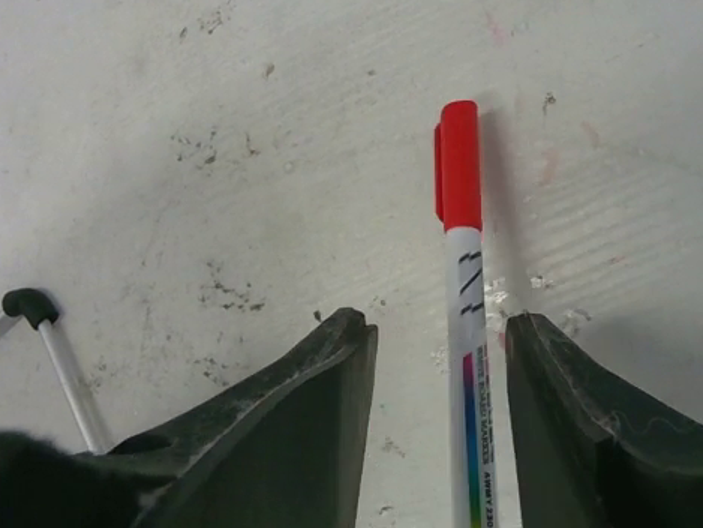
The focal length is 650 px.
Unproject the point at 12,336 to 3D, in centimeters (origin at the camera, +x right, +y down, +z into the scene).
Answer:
(-14.2, 3.1, 30.2)

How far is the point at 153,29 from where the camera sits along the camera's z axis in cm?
27.3

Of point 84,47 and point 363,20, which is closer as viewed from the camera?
point 363,20

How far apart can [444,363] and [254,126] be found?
11.2 cm

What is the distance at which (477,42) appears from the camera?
205 millimetres

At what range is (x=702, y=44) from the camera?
0.562 feet

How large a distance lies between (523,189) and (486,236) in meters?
0.02

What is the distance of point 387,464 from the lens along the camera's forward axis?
0.705 ft

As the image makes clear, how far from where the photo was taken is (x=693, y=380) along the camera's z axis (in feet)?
0.56

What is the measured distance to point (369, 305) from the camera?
22.0 cm

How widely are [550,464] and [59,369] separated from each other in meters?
0.24

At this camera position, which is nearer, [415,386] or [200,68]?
[415,386]

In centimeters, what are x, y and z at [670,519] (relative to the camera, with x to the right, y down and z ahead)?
(2.3, 1.8, 4.4)

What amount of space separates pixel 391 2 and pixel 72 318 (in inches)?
7.11

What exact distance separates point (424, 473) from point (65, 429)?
158mm

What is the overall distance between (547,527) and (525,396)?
2.8 cm

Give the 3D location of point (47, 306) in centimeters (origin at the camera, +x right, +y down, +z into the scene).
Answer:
(-12.3, 1.7, 28.8)

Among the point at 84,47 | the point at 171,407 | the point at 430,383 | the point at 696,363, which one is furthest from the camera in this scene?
the point at 84,47

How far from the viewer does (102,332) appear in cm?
27.8

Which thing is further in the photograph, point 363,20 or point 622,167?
point 363,20

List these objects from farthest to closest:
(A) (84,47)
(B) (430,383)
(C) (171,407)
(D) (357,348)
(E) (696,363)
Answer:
(A) (84,47) > (C) (171,407) > (B) (430,383) > (E) (696,363) > (D) (357,348)

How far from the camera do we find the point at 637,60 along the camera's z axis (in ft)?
0.59

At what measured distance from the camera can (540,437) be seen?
0.10m
